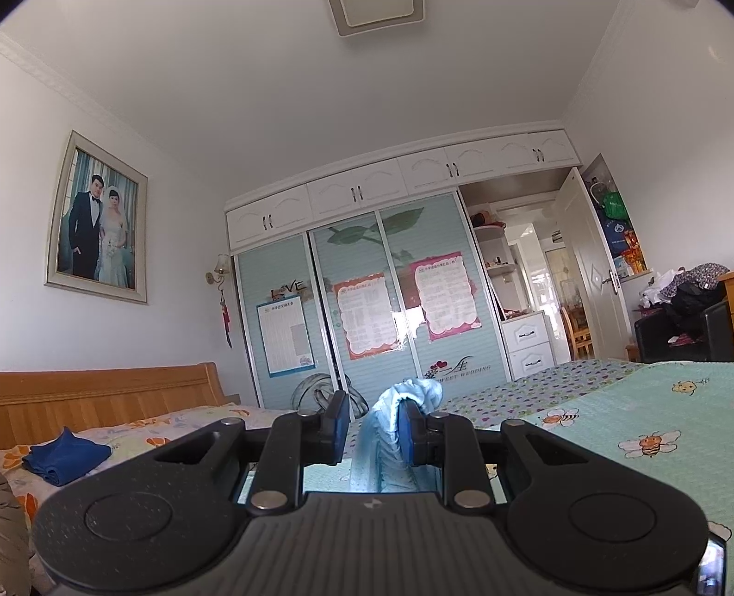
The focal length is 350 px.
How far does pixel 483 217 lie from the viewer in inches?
116.53

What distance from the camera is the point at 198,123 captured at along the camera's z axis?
6.549ft

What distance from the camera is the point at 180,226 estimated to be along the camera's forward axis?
2.305 m

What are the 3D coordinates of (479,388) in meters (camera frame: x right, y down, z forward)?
(0.900, 0.718, 2.601)

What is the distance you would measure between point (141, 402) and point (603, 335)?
3696 mm

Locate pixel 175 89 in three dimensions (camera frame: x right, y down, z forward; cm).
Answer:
(-118.3, -131.0, 160.3)

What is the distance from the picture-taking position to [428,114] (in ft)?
8.315

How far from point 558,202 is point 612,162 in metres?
1.011

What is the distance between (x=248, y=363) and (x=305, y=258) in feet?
3.423

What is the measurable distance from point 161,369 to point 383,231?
80.46 inches

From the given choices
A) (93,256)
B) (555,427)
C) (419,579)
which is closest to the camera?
(419,579)

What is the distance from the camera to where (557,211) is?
3.280m

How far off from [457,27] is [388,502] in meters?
2.378

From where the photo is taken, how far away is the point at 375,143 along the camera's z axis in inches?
110.87

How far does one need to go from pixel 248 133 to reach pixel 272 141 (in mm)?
237

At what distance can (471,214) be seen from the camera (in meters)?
3.034

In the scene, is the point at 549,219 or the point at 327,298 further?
the point at 549,219

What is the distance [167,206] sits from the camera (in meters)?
2.161

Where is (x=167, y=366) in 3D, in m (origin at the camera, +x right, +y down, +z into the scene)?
(-1.122, 0.372, 1.683)

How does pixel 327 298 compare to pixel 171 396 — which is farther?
pixel 327 298

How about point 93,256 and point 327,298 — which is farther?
point 327,298

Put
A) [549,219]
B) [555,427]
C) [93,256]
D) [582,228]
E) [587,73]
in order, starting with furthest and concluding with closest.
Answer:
1. [549,219]
2. [582,228]
3. [587,73]
4. [93,256]
5. [555,427]

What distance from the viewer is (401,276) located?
283.9cm
